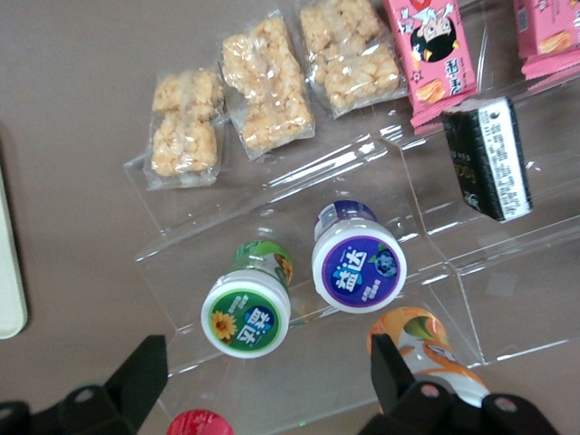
<question>Between point [351, 97] and the blue-lidded bottle at [357, 260], what's the distance?</question>
<answer>6.0 inches</answer>
<question>In terms of distance from the camera, does the blue-lidded bottle at [357, 260] exceed point [540, 203]? True or false?</question>
<answer>false</answer>
<question>Who's closer to the camera, point [391, 376] or point [375, 282]?</question>
<answer>point [391, 376]</answer>
<question>If I drew a straight line from point [300, 183] to the green gum at [249, 309], how long would it be?</question>
<answer>7.0 inches</answer>
<question>Find the distance between point [375, 282] and point [333, 392].</question>
<answer>4.4 inches</answer>
<question>What's the straight distance from point [134, 400] over to point [540, 203]?</question>
<answer>15.5 inches</answer>
